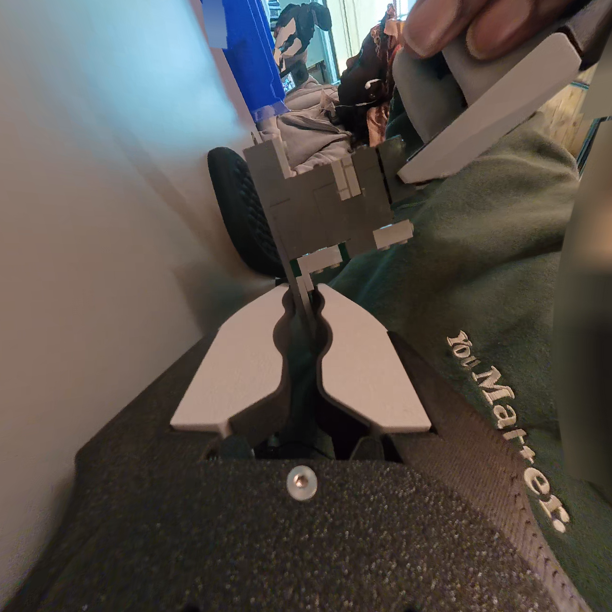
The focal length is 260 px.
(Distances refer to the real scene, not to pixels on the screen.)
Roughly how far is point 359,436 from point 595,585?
0.541 feet

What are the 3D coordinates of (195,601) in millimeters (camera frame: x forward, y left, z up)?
(36, 16, -42)

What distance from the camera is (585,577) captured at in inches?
4.78

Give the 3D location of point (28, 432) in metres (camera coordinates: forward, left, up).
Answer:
(0.068, 0.074, -0.034)

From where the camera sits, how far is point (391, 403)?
69 mm

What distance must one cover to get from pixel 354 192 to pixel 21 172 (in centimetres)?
11.7

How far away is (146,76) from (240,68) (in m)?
0.39

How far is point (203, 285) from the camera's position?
16.7 cm

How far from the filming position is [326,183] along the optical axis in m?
0.11

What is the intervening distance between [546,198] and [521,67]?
0.616 feet

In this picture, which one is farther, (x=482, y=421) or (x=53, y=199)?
(x=53, y=199)

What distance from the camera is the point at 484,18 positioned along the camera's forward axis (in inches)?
3.28

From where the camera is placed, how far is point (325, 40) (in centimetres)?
424.0

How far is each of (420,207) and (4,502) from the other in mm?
298

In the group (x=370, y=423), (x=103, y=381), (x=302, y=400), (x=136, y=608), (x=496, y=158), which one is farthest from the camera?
(x=496, y=158)

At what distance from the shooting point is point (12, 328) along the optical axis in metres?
0.07

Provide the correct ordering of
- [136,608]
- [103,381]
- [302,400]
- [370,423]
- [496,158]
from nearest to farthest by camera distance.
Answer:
[136,608] → [370,423] → [103,381] → [302,400] → [496,158]

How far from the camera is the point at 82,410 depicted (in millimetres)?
82

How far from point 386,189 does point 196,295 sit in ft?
0.39

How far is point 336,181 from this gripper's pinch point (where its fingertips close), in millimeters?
58

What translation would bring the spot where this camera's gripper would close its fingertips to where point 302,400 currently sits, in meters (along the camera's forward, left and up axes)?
(0.052, 0.001, -0.081)

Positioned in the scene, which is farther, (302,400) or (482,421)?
(302,400)

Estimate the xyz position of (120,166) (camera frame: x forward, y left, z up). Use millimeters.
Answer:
(128, 92, 69)

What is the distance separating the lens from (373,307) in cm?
21.6

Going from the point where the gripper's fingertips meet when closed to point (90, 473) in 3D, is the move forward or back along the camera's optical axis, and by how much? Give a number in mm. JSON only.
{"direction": "back", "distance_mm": 91}

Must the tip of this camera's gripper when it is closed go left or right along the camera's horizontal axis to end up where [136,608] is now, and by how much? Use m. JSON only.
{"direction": "left", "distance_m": 0.022}

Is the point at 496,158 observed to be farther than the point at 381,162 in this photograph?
Yes
